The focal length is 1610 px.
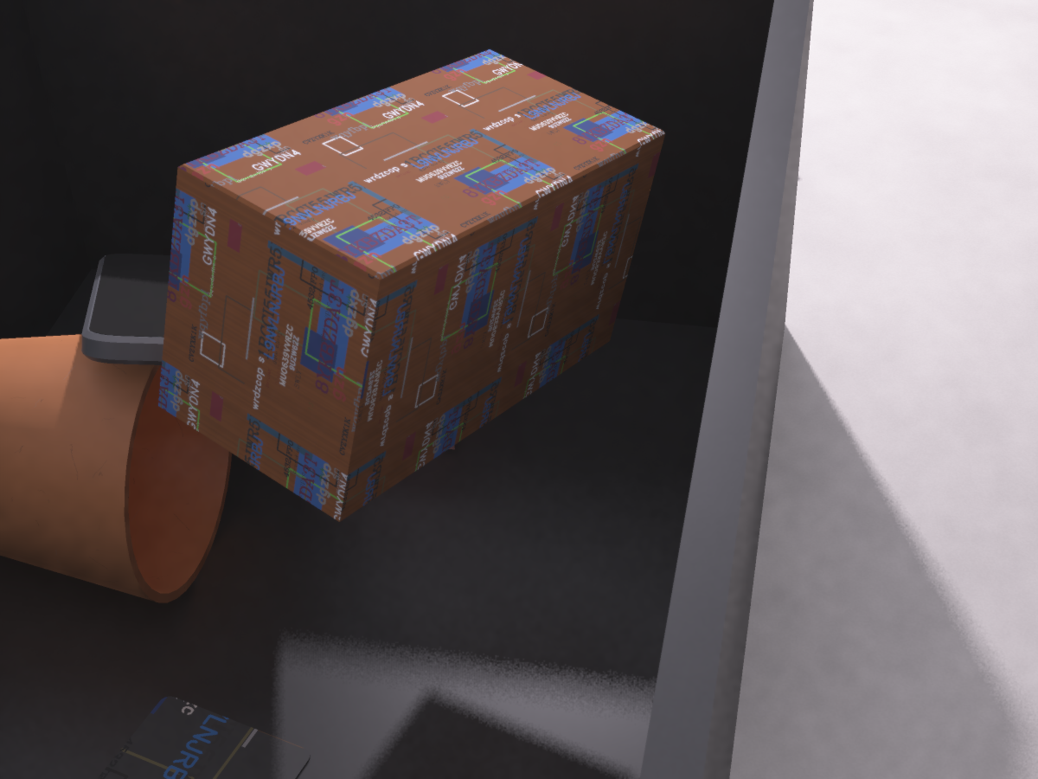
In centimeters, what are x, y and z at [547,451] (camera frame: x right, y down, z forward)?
(1.0, 2.2, 58.0)

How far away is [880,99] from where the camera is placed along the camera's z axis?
0.765 metres

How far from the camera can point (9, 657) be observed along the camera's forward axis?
51.5cm

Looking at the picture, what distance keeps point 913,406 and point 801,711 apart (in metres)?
0.152

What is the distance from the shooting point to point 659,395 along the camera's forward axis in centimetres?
60.1

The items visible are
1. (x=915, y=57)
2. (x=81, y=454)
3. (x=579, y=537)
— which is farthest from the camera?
(x=915, y=57)

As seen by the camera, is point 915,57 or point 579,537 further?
point 915,57

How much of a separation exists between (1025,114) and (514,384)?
40.4cm

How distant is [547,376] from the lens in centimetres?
46.7

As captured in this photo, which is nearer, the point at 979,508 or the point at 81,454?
the point at 81,454

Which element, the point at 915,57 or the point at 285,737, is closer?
the point at 285,737

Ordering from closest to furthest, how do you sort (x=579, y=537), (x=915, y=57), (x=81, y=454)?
(x=81, y=454)
(x=579, y=537)
(x=915, y=57)

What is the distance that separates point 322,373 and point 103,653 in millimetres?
180

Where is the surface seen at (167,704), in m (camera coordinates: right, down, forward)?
(-0.109, 0.098, 0.497)

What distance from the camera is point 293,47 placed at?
58.7 cm

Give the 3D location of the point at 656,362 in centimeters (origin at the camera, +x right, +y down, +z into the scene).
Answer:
(5.3, -1.0, 61.7)

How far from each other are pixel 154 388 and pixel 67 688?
106 millimetres

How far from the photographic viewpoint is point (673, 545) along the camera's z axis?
1.778 ft

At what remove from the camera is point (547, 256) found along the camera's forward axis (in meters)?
0.428

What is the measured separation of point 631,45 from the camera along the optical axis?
560 mm

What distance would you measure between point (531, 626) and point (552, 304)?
0.123 m

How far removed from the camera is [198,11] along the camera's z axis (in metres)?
0.586

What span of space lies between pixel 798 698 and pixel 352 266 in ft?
0.716
